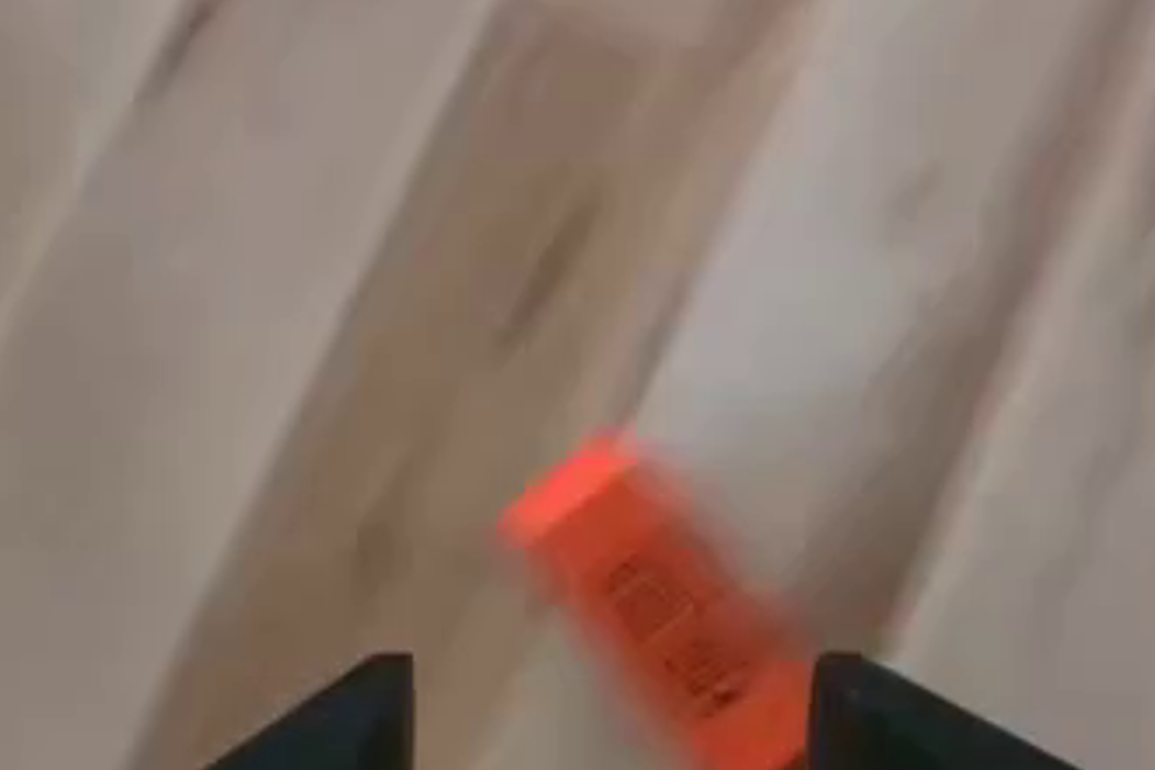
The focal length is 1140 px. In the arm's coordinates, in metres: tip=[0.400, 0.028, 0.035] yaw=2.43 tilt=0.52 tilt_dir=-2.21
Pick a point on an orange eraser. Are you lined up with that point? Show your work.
Orange eraser: pixel (600, 523)
Where the gripper would land: (623, 715)
Offset right in the image ≈ -0.002 m
Offset up in the image ≈ 0.026 m
Image right, in the arm's axes = (cos(yaw), sin(yaw)) = (cos(2.43), sin(2.43)) = (-0.757, 0.653)
Image up, in the arm's axes = (-sin(yaw), cos(yaw)) = (-0.653, -0.757)
Move = offset right * image right + offset up * image up = -0.002 * (-0.757, 0.653) + 0.026 * (-0.653, -0.757) = (-0.015, -0.021) m
Target = tip + move = (0.400, 0.028) + (-0.015, -0.021) = (0.385, 0.007) m
Length of the move = sqrt((-0.015)^2 + (-0.021)^2) = 0.026 m
Lined up (within 0.02 m)? 0.026 >= 0.02, so no
